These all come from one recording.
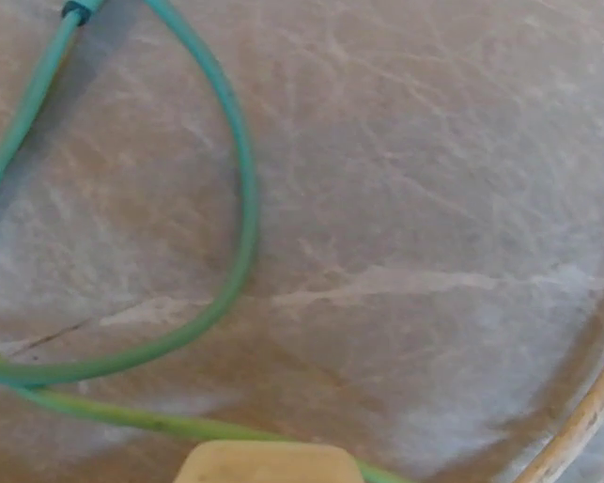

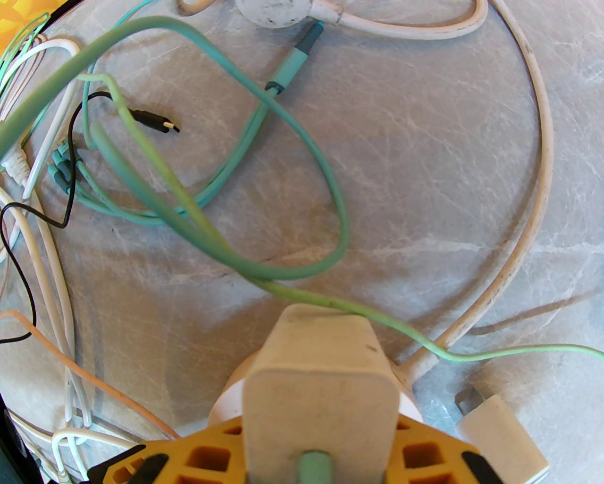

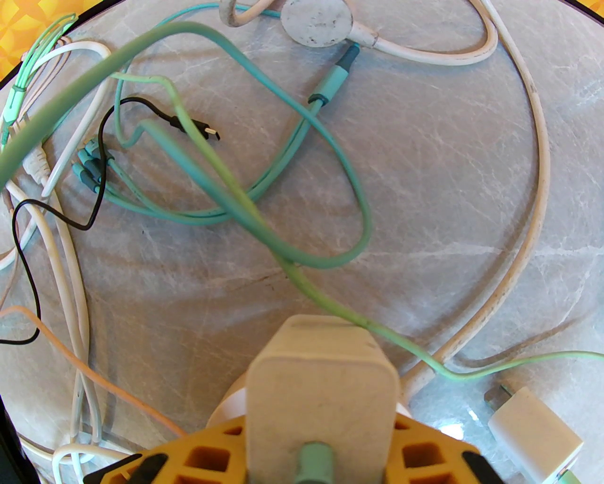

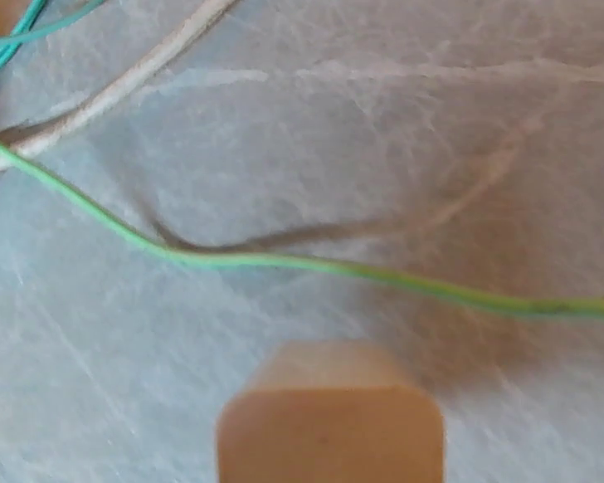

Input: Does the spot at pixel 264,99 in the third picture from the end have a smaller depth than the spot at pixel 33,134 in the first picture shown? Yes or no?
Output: yes
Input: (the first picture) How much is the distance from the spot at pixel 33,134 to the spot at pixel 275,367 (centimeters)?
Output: 8.1 centimetres
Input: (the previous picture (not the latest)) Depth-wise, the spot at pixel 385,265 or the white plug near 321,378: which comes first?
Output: the white plug near 321,378
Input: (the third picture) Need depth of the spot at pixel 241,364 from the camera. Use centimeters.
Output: 14.5 centimetres
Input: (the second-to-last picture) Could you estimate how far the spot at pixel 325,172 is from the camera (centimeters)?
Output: 14.2 centimetres
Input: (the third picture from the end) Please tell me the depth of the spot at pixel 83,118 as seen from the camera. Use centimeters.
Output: 13.6 centimetres
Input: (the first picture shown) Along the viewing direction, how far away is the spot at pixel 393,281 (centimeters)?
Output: 13.8 centimetres
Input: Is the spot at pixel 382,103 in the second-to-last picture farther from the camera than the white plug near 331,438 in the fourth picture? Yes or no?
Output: yes
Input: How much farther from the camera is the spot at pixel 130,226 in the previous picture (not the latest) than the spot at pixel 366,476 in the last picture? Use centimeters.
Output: 8.6 centimetres
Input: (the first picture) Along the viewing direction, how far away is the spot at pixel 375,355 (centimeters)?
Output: 13.7 centimetres
